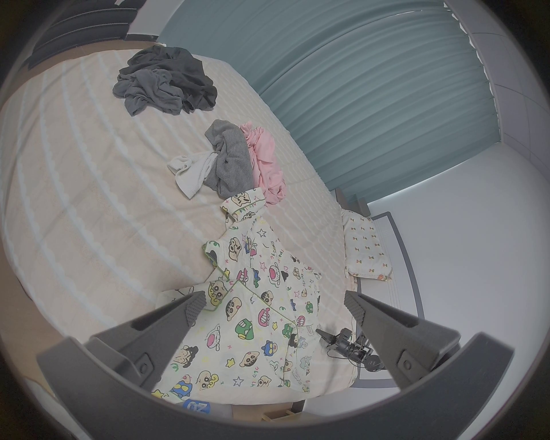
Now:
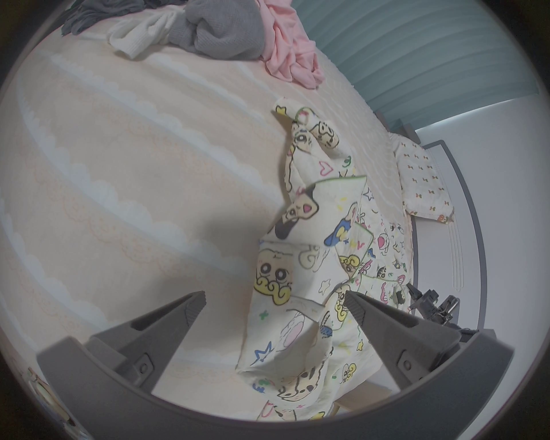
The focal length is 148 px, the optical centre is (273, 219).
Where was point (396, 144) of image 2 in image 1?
[345, 219]
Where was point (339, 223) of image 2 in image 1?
[268, 289]
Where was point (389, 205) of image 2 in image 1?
[324, 272]
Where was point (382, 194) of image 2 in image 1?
[317, 266]
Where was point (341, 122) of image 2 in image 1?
[291, 222]
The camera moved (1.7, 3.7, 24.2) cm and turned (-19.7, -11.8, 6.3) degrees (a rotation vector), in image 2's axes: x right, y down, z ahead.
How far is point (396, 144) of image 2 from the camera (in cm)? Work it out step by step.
In image 1: (345, 219)
Lens distortion: too large to triangulate
Depth by eye ≈ 75.7 cm
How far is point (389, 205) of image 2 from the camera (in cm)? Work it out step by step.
In image 1: (324, 272)
Lens distortion: too large to triangulate
Depth by eye ≈ 41.3 cm
